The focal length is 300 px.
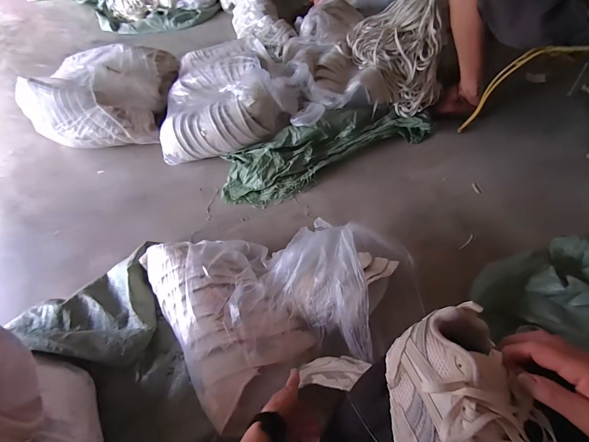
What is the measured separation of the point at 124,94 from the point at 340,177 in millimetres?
776

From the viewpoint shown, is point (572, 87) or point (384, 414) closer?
point (384, 414)

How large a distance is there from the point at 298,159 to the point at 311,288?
0.508 meters

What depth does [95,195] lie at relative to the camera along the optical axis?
102.3cm

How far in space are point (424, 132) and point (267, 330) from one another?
0.891 meters

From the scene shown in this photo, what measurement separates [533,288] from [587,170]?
0.807 m

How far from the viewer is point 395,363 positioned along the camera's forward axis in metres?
0.324

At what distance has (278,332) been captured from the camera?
25.17 inches

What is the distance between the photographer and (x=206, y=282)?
26.42 inches

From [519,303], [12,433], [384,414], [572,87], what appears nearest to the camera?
[384,414]

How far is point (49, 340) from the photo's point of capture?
66.0 cm

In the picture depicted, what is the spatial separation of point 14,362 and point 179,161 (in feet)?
2.242

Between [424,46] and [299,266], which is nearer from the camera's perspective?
[299,266]

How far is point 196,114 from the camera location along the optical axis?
949mm

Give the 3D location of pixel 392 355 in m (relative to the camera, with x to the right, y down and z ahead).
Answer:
(0.113, 0.155, 0.332)

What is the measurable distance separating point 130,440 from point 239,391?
270 mm

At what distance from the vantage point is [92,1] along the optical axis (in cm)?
173.9

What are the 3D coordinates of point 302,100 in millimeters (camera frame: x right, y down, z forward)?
(31, -437, 1091)

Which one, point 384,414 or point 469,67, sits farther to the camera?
point 469,67

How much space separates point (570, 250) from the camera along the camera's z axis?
0.810m

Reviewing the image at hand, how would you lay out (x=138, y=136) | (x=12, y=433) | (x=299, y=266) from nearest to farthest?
(x=12, y=433)
(x=299, y=266)
(x=138, y=136)

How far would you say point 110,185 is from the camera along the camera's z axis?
3.404 feet

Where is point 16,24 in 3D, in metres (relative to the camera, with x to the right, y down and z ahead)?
(-1.456, -1.031, 1.649)
